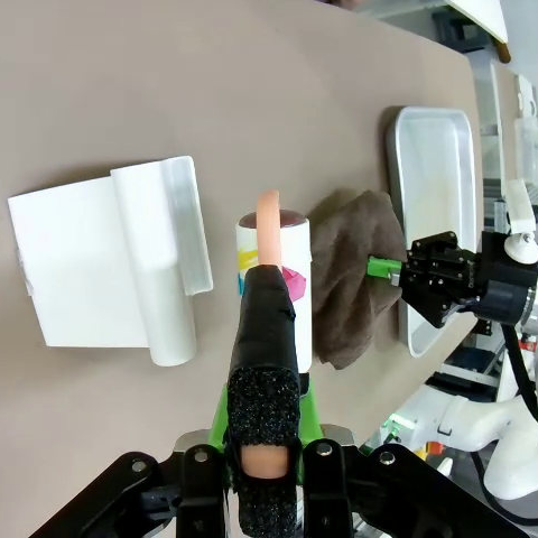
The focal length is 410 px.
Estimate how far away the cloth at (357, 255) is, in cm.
44.8
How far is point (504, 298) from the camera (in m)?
0.34
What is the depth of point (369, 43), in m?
0.44
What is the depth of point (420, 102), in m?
0.53
